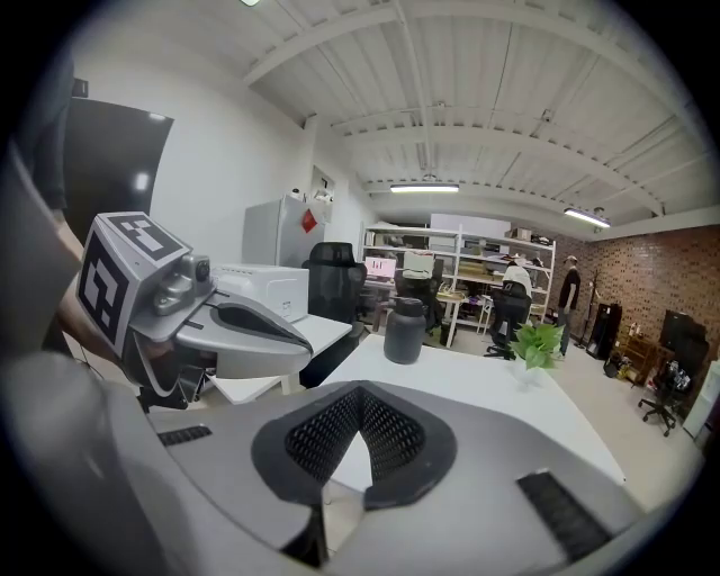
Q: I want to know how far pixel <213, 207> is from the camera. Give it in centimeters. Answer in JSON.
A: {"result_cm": 98.3}
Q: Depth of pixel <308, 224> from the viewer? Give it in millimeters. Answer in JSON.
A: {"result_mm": 1311}
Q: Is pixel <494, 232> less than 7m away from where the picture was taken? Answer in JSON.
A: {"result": true}
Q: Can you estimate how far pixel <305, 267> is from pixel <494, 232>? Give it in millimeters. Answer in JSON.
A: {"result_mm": 4600}
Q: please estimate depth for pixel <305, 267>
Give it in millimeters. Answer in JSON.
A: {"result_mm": 1259}
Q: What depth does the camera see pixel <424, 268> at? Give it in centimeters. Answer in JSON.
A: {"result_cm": 158.5}
